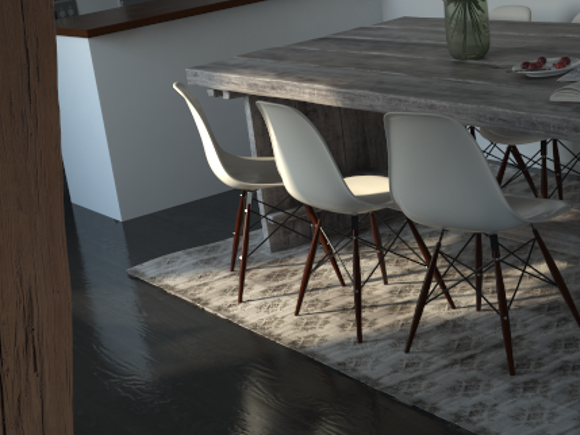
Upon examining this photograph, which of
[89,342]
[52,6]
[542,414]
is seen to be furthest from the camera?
[89,342]

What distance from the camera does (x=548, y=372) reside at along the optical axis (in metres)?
3.48

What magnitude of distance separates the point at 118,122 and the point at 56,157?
173 inches

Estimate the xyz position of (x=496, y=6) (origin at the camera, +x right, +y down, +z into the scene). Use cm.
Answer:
(95, -97, 564)

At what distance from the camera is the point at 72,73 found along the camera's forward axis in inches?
227

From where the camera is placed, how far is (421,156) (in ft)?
11.2

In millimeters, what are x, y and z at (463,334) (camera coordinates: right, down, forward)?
(554, 376, 3844)

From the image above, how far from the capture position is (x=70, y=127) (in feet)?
19.6

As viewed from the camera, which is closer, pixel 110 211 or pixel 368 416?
pixel 368 416

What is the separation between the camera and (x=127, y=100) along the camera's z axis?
5661 millimetres

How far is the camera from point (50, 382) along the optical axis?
1344mm

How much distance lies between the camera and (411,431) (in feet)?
10.6

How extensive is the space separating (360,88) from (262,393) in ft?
3.37

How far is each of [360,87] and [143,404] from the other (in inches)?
48.2

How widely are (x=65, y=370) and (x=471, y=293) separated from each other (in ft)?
9.72

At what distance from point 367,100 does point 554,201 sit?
67 centimetres

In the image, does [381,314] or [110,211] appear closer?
[381,314]

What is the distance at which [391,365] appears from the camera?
12.1 ft

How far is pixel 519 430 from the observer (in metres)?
3.15

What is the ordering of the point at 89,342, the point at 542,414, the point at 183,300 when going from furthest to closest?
the point at 183,300 → the point at 89,342 → the point at 542,414

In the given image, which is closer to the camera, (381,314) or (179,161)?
(381,314)

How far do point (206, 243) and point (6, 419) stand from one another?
3878mm

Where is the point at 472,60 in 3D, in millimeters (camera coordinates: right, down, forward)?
(610, -524, 4098)
